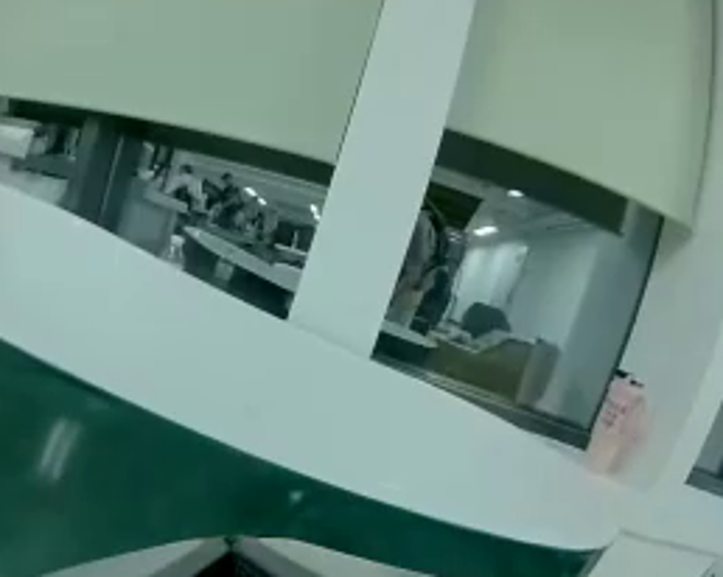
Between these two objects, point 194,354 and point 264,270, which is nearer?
point 194,354

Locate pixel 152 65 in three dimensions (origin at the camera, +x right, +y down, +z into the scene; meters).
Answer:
(-0.556, -0.654, 1.033)

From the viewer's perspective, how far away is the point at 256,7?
1037 mm

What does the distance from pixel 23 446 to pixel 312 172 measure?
1093mm

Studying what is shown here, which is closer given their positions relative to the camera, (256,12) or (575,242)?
(256,12)

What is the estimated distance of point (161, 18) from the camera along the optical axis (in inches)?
40.38

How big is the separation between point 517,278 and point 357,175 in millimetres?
692

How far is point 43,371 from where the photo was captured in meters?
0.243

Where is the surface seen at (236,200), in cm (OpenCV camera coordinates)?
(-38.3, -28.5, 128.4)

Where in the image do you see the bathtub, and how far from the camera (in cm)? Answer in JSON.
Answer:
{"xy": [46, 421], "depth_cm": 24.9}

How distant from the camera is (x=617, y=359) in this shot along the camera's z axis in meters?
1.292

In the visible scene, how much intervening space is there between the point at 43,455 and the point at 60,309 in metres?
0.607

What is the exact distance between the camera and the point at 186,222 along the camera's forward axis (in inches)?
51.14

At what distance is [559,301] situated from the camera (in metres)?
1.380

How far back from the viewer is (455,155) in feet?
3.933

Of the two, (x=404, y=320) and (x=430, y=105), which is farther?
(x=404, y=320)

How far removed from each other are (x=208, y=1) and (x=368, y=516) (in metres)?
1.301

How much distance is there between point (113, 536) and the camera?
0.896 ft
